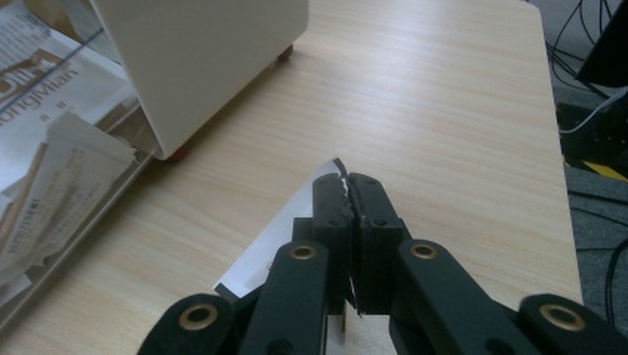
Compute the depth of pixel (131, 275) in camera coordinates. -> roughly 5.5 inches
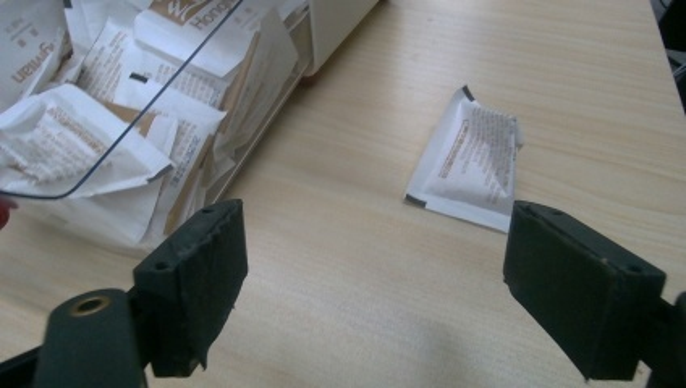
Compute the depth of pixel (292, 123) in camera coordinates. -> roughly 7.7 inches
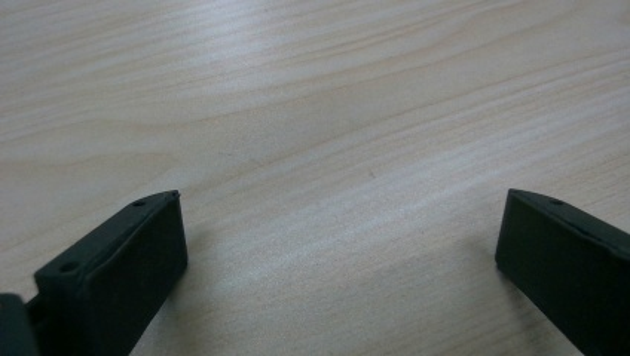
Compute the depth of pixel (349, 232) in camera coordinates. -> roughly 4.4 inches
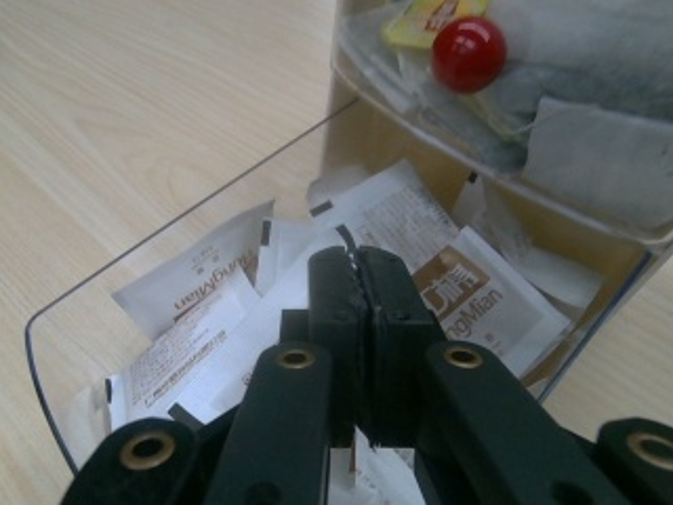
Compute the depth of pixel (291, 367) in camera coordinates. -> roughly 2.7 inches
